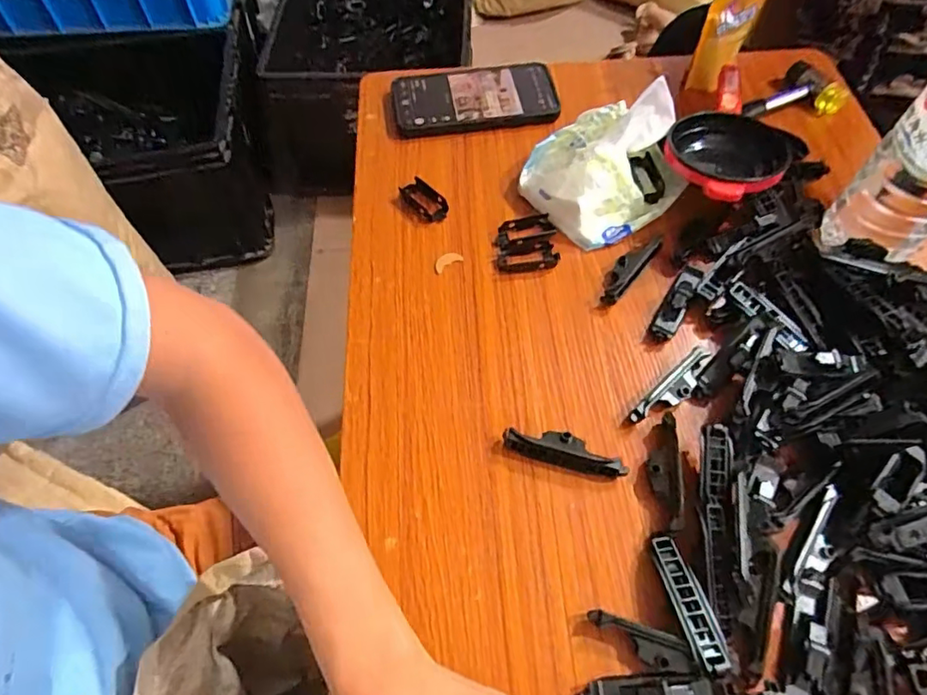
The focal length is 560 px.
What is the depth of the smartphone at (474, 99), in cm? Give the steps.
Edges: (391, 109), (556, 90)
Physical size across the view ≈ 16.7 cm
Apparent size = √((556 − 391)² + (109 − 90)²) = 166 px
Depth = focal length × physical size / apparent size = 560 × 16.7 / 166 = 56.3 cm
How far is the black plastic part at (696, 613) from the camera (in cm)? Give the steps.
Edges: (661, 534), (721, 676)
Physical size across the view ≈ 8.8 cm
Apparent size = √((721 − 661)² + (676 − 534)²) = 154 px
Depth = focal length × physical size / apparent size = 560 × 8.8 / 154 = 32.0 cm
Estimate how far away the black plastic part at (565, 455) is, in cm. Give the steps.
Edges: (503, 432), (628, 470)
Physical size across the view ≈ 8.7 cm
Apparent size = √((628 − 503)² + (470 − 432)²) = 131 px
Depth = focal length × physical size / apparent size = 560 × 8.7 / 131 = 37.2 cm
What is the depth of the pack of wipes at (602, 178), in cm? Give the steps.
Edges: (520, 195), (674, 103)
Physical size across the view ≈ 14.8 cm
Apparent size = √((674 − 520)² + (195 − 103)²) = 179 px
Depth = focal length × physical size / apparent size = 560 × 14.8 / 179 = 46.3 cm
